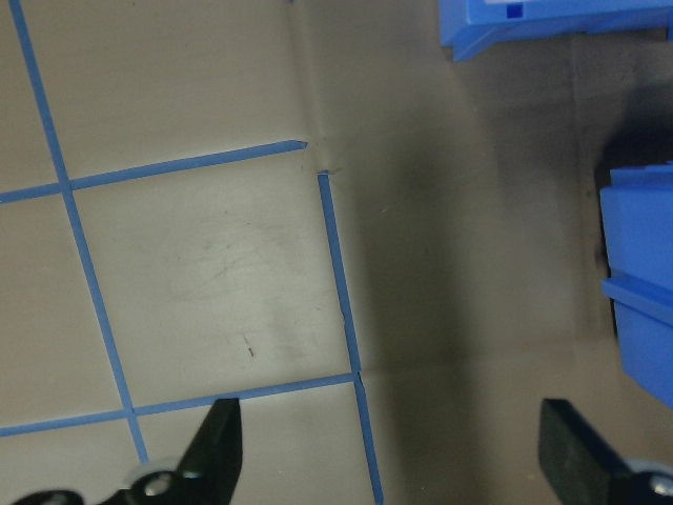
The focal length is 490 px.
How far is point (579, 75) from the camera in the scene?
17.14 inches

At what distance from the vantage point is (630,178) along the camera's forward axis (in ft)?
1.35

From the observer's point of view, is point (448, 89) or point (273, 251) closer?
point (448, 89)

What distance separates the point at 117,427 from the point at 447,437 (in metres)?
0.35

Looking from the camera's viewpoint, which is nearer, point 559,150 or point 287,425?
point 559,150

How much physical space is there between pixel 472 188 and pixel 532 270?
0.331 feet

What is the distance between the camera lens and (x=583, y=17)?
1.170 ft

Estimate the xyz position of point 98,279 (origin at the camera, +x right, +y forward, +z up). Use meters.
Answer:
(-0.238, 0.478, -0.026)

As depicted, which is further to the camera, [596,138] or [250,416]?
[250,416]

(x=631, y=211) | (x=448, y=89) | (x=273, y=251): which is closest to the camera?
(x=631, y=211)

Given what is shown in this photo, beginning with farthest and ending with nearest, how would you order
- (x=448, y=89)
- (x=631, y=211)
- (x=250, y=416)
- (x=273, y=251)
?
1. (x=250, y=416)
2. (x=273, y=251)
3. (x=448, y=89)
4. (x=631, y=211)

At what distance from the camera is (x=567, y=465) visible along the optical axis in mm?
121

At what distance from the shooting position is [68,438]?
514 millimetres

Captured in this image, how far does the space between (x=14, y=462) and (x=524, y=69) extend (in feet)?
2.14

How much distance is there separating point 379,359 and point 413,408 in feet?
0.22

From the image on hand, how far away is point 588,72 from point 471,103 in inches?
4.19

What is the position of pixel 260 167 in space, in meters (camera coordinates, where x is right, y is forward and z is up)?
(-0.075, 0.455, 0.080)

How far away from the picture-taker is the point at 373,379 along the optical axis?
1.632 ft

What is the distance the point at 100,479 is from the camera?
524 mm

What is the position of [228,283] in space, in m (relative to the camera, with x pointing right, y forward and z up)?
(-0.110, 0.478, -0.030)

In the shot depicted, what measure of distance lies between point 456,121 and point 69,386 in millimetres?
468

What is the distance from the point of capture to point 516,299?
479 mm

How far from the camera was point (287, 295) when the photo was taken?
0.48 metres
